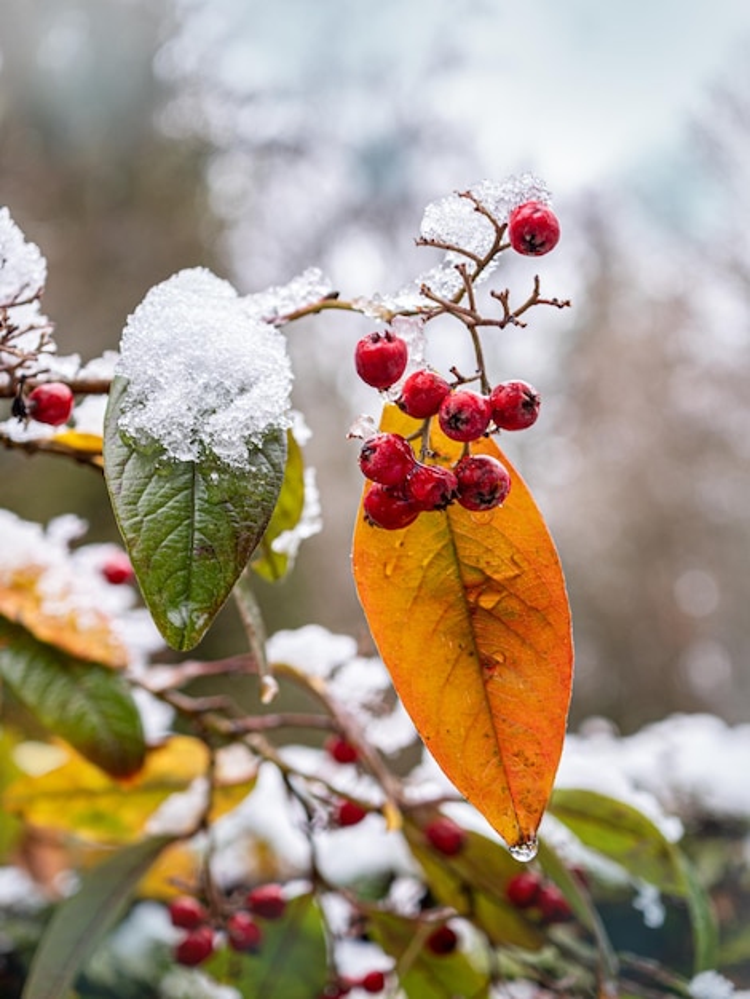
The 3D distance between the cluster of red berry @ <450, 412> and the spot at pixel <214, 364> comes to three centimetres.
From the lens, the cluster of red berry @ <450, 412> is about nineteen centimetres away.
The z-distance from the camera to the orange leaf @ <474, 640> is twenty-one centimetres.
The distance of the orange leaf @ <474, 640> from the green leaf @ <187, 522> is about five centimetres.
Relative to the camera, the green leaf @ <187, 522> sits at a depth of eighteen centimetres.
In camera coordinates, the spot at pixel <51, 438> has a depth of twenty-four centimetres.
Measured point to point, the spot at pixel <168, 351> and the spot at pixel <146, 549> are three centimetres apart.
